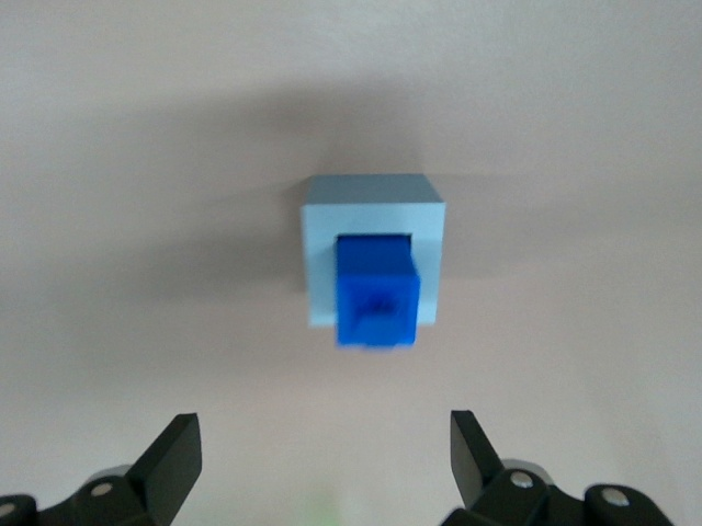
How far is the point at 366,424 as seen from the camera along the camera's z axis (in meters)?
0.446

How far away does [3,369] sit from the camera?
1.334 feet

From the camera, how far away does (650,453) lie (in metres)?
0.474

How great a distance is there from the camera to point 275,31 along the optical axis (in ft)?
0.949

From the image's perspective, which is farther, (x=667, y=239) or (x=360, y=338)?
(x=667, y=239)

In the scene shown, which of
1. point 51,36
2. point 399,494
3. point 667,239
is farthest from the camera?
point 399,494

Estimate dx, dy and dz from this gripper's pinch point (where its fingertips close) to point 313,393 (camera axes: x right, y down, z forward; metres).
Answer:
(-0.033, 0.079, 0.272)

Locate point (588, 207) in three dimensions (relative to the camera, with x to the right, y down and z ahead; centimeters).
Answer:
(19.3, -4.7, 34.9)

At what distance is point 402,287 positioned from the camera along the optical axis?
0.233m

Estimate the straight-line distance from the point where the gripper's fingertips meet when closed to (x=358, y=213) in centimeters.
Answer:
14.1

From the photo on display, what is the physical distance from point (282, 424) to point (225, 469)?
97mm

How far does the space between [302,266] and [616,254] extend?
276mm

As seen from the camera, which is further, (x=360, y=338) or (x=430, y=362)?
(x=430, y=362)

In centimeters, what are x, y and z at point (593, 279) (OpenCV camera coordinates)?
(21.4, 1.5, 37.8)

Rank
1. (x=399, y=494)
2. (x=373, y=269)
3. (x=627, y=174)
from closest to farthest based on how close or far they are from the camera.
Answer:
(x=373, y=269) < (x=627, y=174) < (x=399, y=494)

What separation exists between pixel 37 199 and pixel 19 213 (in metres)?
0.022

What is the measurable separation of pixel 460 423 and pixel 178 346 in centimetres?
34.0

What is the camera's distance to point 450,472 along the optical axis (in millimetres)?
477

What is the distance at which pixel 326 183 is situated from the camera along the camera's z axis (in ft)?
1.011

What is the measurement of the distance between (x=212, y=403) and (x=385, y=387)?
17.8 centimetres

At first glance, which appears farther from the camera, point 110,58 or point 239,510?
point 239,510

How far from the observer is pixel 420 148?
32.5 centimetres

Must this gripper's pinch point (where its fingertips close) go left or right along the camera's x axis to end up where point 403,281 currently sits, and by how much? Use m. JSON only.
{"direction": "right", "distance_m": 0.035}

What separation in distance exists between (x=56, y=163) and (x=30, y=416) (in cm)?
28.1

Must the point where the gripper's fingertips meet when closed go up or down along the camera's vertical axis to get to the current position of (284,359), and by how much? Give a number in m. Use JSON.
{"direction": "down", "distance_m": 0.040}

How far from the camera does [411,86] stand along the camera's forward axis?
306mm

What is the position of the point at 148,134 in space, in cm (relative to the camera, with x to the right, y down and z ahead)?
(-15.6, -9.8, 31.7)
